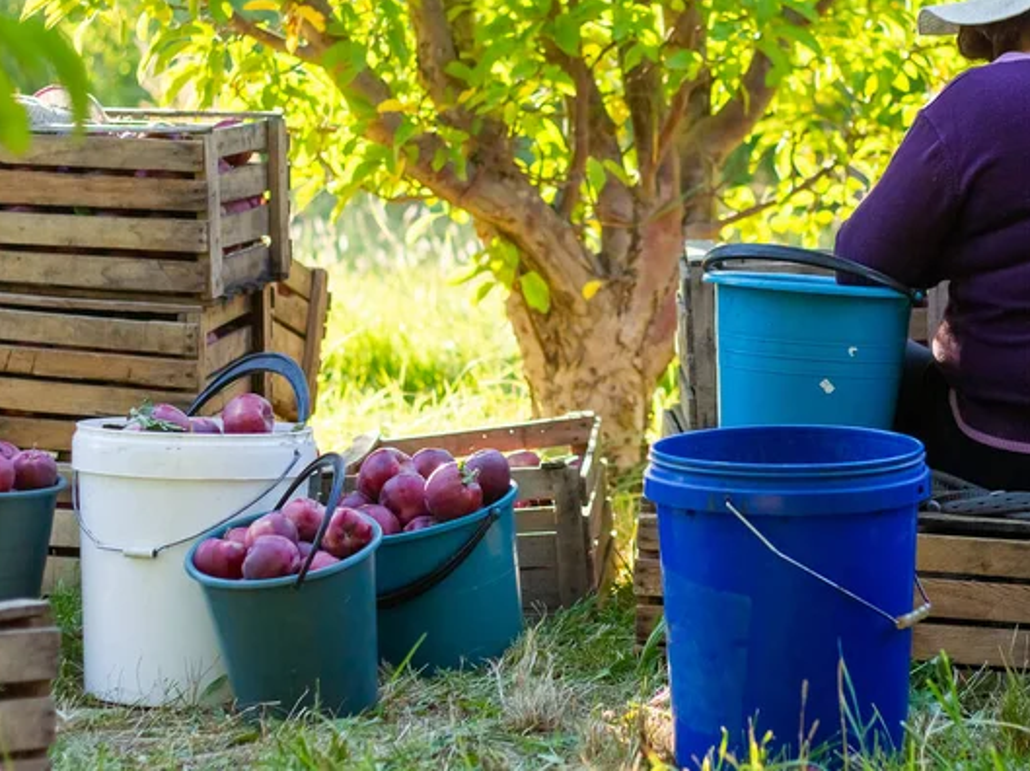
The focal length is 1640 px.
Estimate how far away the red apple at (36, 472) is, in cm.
312.8
